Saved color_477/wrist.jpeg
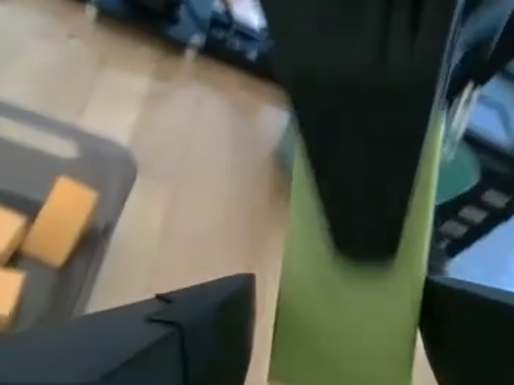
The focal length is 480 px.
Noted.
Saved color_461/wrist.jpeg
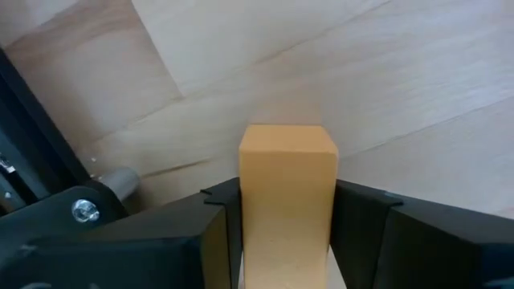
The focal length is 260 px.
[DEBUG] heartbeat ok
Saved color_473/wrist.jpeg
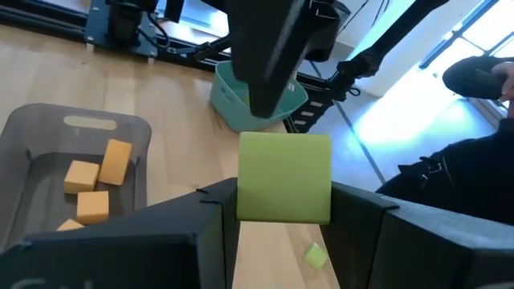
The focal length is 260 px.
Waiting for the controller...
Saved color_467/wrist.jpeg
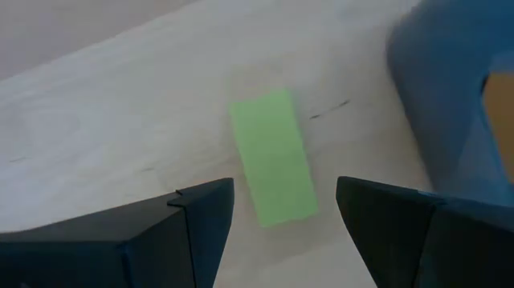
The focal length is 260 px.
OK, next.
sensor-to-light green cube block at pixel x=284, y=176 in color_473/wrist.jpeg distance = 9.8 cm.
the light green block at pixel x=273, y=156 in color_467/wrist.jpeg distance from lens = 12.2 cm.
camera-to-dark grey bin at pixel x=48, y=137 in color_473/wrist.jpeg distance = 33.2 cm.
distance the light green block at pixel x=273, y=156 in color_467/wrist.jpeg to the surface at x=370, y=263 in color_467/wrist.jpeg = 5.9 cm.
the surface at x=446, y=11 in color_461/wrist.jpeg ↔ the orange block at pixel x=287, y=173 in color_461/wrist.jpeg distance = 7.3 cm.
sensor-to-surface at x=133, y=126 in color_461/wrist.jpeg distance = 10.6 cm.
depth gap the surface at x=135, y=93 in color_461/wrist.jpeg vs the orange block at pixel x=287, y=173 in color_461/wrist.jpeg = 2.2 cm.
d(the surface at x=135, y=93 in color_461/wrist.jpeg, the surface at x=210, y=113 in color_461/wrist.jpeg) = 3.1 cm.
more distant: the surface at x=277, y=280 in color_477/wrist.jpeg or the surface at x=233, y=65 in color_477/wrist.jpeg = The surface at x=233, y=65 in color_477/wrist.jpeg.
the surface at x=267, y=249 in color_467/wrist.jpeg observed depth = 14.3 cm.
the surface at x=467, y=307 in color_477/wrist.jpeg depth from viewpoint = 8.5 cm.
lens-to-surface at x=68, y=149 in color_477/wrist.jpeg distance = 34.7 cm.
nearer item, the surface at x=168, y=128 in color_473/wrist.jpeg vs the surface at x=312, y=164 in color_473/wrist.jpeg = The surface at x=312, y=164 in color_473/wrist.jpeg.
